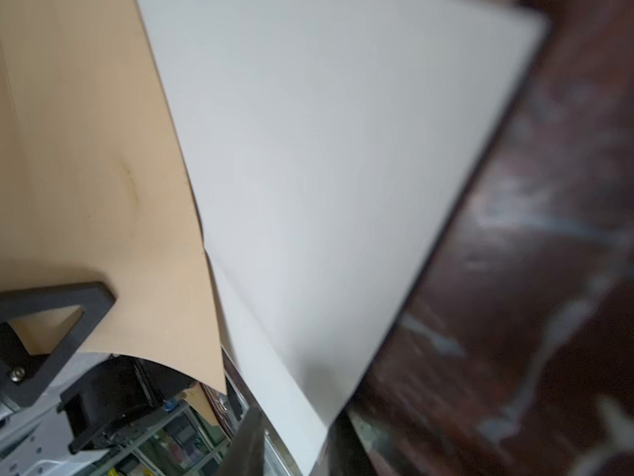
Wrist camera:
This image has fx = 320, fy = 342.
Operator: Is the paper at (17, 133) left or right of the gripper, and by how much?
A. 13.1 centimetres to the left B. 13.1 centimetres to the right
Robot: A
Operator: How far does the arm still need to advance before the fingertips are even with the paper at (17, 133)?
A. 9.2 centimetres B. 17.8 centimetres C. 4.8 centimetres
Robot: A
